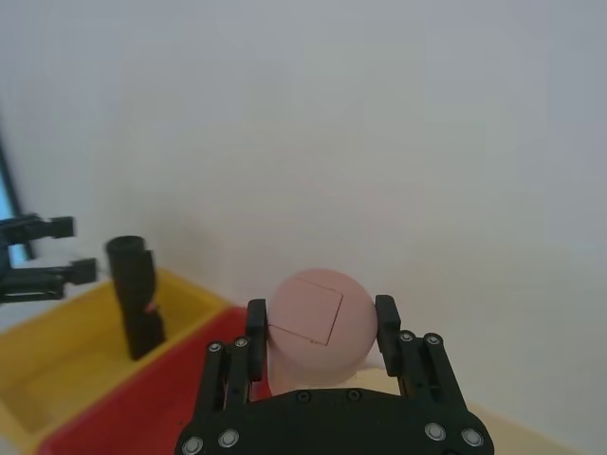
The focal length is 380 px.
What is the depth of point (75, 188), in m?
0.637
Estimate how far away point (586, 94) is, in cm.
23.5
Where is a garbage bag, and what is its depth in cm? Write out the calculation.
Position in the image: (136, 295)
Endpoints: (119, 300), (155, 292)
Size in the image = √((155 − 119)² + (300 − 292)²) = 37 px
Real size ≈ 4.1 cm
Distance = focal length × real size / size in the image = 380 × 4.1 / 37 = 42.1 cm
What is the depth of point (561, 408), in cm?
30.9
